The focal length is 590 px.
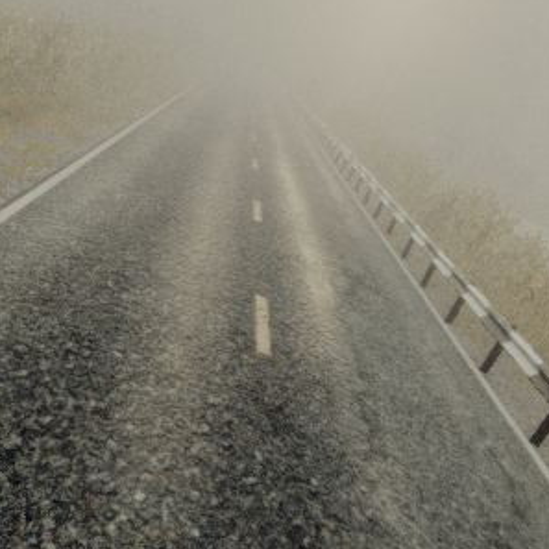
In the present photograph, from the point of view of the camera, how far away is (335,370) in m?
7.04

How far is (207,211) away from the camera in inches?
453

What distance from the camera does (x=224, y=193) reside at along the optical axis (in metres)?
13.4

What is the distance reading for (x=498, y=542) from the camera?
508 cm

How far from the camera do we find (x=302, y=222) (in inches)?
538

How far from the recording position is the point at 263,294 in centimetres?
845

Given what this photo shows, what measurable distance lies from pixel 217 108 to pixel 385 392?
2407cm

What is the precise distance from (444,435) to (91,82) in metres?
18.6

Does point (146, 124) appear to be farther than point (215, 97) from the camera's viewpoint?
No

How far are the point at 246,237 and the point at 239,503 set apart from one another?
23.1ft

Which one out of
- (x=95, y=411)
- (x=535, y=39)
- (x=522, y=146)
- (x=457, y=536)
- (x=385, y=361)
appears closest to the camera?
(x=95, y=411)

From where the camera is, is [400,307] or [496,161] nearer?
[400,307]

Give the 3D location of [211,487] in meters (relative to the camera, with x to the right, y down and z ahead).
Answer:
(-0.47, 1.61, 4.23)

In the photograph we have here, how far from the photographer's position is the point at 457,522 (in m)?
5.10

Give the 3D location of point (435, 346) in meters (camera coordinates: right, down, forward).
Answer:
(2.53, 1.20, 9.52)

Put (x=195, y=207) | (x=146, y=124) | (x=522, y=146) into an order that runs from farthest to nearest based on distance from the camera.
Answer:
(x=522, y=146) > (x=146, y=124) > (x=195, y=207)

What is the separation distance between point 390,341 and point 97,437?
549 cm

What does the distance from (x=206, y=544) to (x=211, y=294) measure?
14.3 feet

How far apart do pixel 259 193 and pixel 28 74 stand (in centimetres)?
685

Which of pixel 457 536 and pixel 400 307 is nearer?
pixel 457 536
